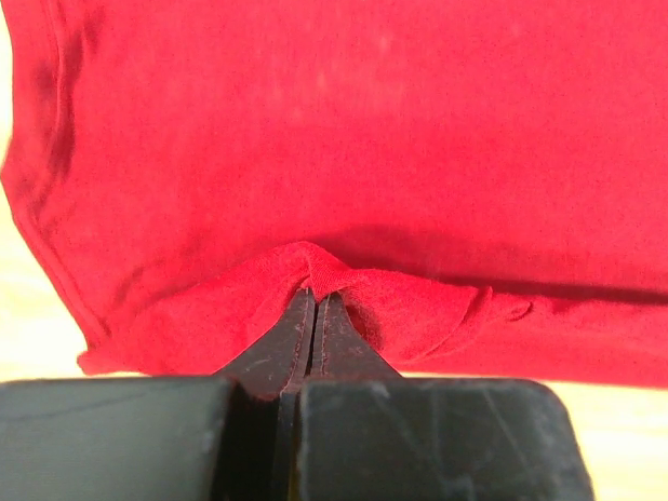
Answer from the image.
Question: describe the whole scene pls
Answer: A large red cloth is spread over a light, yellowish surface and fills most of the view. Black gripper jaws come in from the bottom and hold a bunched-up bit of the cloth near its lower edge. The fabric is mostly flat apart from folds around the grip and along the left side.

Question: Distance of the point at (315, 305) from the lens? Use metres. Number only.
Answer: 0.128

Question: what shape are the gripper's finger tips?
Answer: tapered to a narrow point

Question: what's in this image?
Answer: A dark two-jawed gripper is pinching the edge of a piece of red fabric lying on a pale surface.

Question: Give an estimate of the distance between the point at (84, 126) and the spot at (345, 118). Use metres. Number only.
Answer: 0.142

